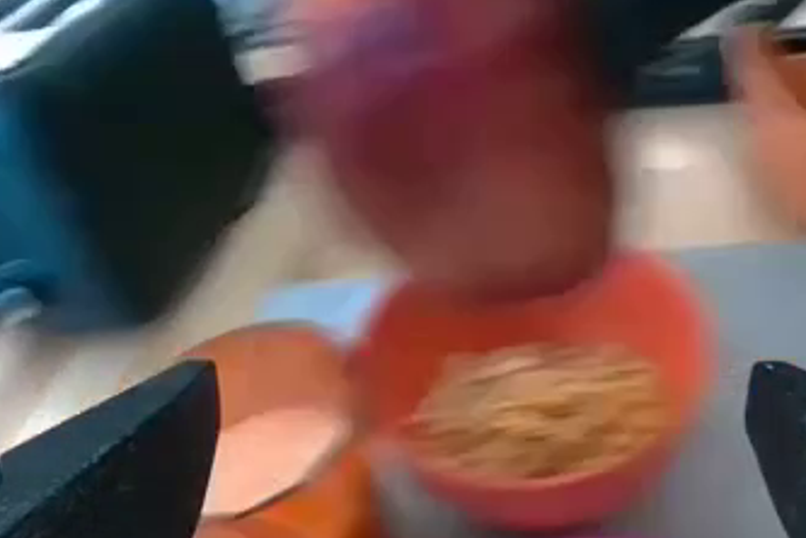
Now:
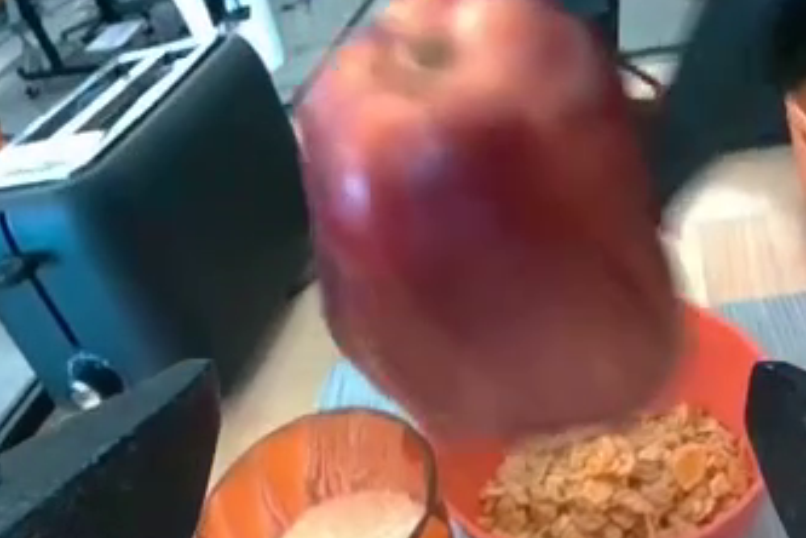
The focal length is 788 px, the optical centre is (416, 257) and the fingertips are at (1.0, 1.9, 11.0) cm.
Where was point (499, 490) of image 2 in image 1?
[427, 416]
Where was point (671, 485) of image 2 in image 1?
[596, 417]
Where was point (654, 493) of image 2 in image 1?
[579, 423]
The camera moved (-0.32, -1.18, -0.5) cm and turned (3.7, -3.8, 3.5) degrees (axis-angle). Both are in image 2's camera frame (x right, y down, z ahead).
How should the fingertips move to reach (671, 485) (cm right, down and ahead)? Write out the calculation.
In image 1: (596, 417)
Lens distortion: small
Without the rotation = (596, 417) rotated by (-3.7, 3.8, -3.5) degrees = (667, 461)
Disparity in y = 461 − 485 = -24 px
Pixels from centre = 461 − 257 = 204 px
Depth = (focal length × move down − pixels from centre × move ahead) ÷ disparity = (788 × (-1.18) − 204 × (-0.5)) ÷ (-24) = (-929.84 − (-102)) ÷ (-24) = -827.84 ÷ (-24) = 34.5 cm
Right of the camera = (x − centre x) × depth ÷ focal length = (671 − 416) × 34.5 ÷ 788 = 11.2 cm
Down from the camera = (y − centre y) × depth ÷ focal length = (485 − 257) × 34.5 ÷ 788 = 10.0 cm
Offset = (right, down, depth) − fingertips = (11.2, 10.0, 34.5) − (1.0, 1.9, 11.0) = (10.2, 8.1, 23.5) cm
Between the fingers? no
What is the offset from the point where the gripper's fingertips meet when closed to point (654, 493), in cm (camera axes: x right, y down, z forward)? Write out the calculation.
In image 1: (579, 423)
Lens distortion: small
Without the rotation = (579, 423) rotated by (-3.7, 3.8, -3.5) degrees = (649, 468)
Disparity in y = 468 − 493 = -25 px
Pixels from centre = 468 − 257 = 211 px
Depth = (focal length × move down − pixels from centre × move ahead) ÷ disparity = (788 × (-1.18) − 211 × (-0.5)) ÷ (-25) = (-929.84 − (-105.5)) ÷ (-25) = -824.34 ÷ (-25) = 33.0 cm
Right of the camera = (x − centre x) × depth ÷ focal length = (654 − 416) × 33.0 ÷ 788 = 10.0 cm
Down from the camera = (y − centre y) × depth ÷ focal length = (493 − 257) × 33.0 ÷ 788 = 9.9 cm
Offset = (right, down, depth) − fingertips = (10.0, 9.9, 33.0) − (1.0, 1.9, 11.0) = (9.0, 8.0, 22.0) cm
Between the fingers? no
